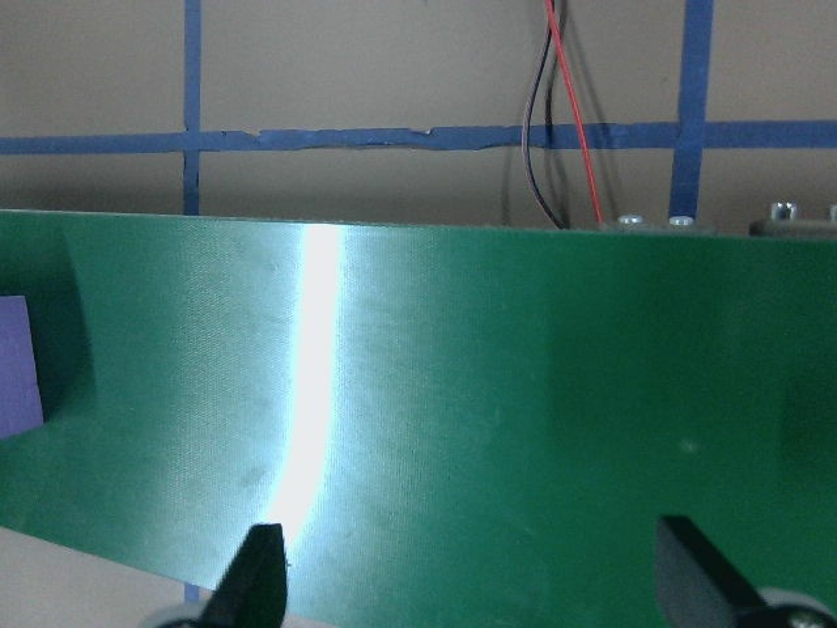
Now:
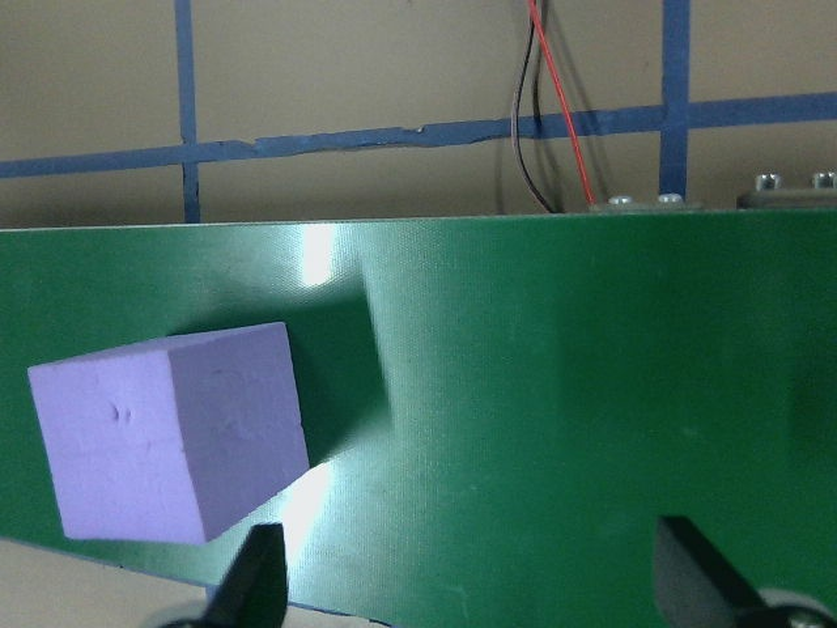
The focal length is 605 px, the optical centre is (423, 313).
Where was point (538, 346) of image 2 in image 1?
[537, 363]
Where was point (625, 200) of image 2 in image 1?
[635, 220]
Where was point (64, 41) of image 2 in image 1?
[70, 18]
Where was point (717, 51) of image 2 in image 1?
[737, 71]
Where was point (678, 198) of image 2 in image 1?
[689, 221]
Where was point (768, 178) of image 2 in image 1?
[784, 207]
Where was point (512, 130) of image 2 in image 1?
[522, 138]
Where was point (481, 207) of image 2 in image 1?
[487, 215]
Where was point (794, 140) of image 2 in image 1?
[810, 166]
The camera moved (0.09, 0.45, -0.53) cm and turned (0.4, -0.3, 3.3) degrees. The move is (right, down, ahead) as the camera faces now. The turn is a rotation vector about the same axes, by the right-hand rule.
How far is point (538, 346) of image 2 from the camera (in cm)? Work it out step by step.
In image 1: (537, 363)
Lens distortion: small
With the camera's turn undone = (537, 363) rotated by (-0.4, 0.3, -3.3) degrees = (543, 361)
Disparity in y = 361 - 346 = 15 px
Pixels from centre = 361 - 313 = 48 px
Depth = (focal length * move down - pixels from centre * move ahead) / disparity = (605 * 0.45 - 48 * (-0.53)) / 15 = (272.25 - (-25.44)) / 15 = 297.69 / 15 = 19.8 cm
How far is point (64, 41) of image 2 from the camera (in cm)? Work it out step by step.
In image 1: (70, 18)
Lens distortion: small
With the camera's turn undone = (70, 18) rotated by (-0.4, 0.3, -3.3) degrees = (59, 45)
Disparity in x = 59 - 64 = -5 px, too small to triangulate
Depth by eye ≈ 34.0 cm
